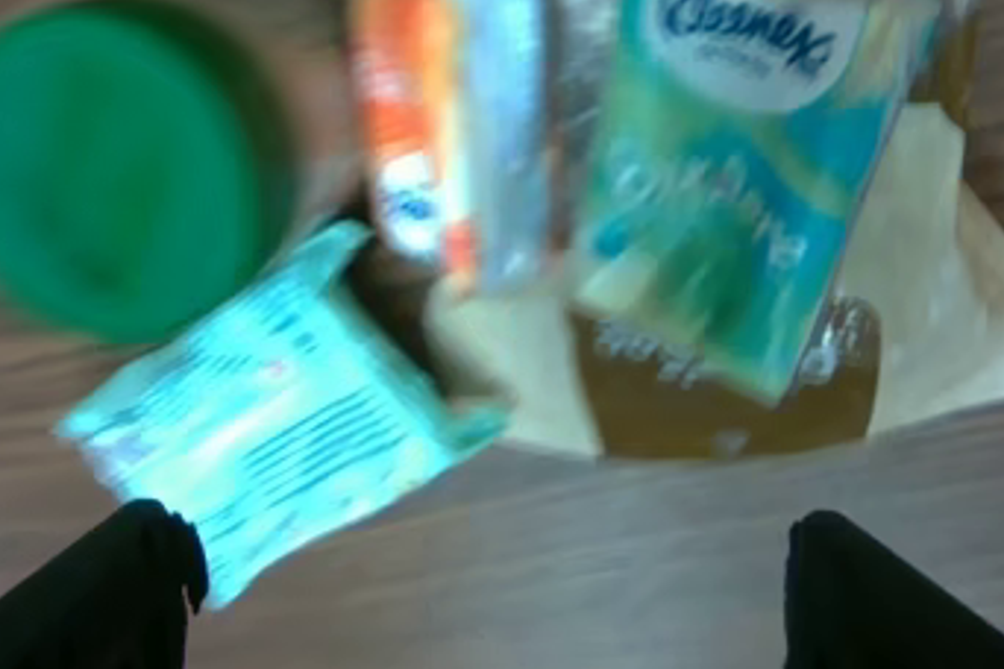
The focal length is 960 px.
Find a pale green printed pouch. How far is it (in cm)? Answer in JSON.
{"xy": [767, 48], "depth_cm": 15.5}
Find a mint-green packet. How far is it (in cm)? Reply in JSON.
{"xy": [271, 423], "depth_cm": 26.1}
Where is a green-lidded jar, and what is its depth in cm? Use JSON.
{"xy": [148, 145], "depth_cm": 17.1}
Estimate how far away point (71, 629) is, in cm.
7.0
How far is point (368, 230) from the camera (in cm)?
25.8
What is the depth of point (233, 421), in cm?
26.5
